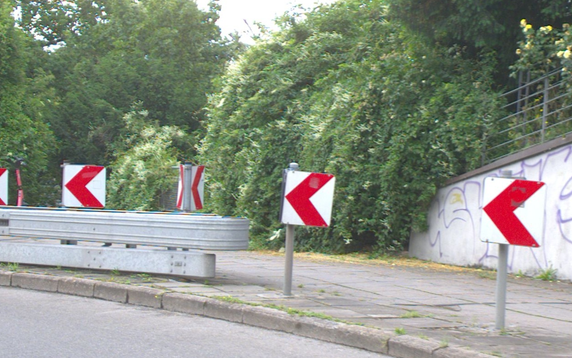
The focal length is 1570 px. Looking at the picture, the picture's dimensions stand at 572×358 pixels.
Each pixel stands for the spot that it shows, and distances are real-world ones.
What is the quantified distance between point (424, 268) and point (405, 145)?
78.9 inches

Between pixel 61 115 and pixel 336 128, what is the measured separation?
17361 millimetres

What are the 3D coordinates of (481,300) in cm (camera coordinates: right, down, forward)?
(188, 116, 1510)

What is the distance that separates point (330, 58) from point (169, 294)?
8666 millimetres

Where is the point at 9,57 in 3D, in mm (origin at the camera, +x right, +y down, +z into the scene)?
(-6014, -2634, 34197)

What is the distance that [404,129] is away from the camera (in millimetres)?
20580

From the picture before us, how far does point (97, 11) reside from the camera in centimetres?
4664

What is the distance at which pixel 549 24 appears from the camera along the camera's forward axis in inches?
832

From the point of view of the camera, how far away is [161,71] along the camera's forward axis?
37788 millimetres

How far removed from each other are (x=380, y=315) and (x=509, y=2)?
7.13 metres

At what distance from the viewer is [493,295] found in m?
15.7

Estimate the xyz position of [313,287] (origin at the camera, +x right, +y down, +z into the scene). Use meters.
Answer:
(0.27, 1.10, 16.01)

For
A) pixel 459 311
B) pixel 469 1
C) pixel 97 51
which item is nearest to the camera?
pixel 459 311

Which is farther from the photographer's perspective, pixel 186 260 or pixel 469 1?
pixel 469 1

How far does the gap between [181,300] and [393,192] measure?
6297 mm

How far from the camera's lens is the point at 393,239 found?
2103cm

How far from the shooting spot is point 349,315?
14119 millimetres

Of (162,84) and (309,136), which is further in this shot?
(162,84)

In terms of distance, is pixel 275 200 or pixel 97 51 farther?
pixel 97 51

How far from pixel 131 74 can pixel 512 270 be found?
20520 millimetres

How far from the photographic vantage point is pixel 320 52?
23.4 metres

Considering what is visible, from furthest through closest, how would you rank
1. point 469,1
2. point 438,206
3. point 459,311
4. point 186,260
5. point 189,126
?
point 189,126, point 438,206, point 469,1, point 186,260, point 459,311

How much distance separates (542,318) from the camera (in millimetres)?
13698
